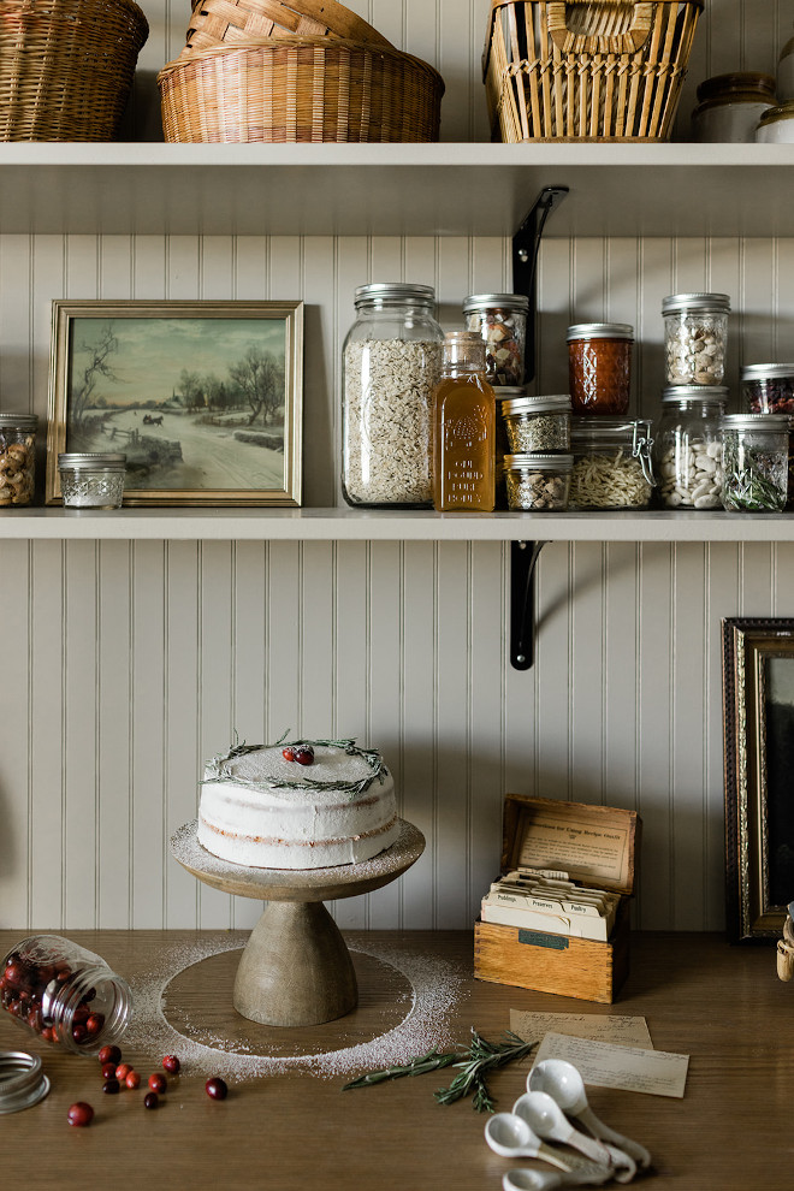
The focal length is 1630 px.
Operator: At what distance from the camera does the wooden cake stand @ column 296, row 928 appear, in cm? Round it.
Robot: 148 cm
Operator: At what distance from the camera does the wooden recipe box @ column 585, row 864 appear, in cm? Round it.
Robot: 162 cm
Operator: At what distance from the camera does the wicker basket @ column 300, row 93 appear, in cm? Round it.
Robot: 140 cm
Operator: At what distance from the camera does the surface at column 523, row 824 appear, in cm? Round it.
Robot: 165 cm
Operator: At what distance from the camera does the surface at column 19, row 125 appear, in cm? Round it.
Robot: 142 cm
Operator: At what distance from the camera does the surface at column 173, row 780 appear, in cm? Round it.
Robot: 169 cm
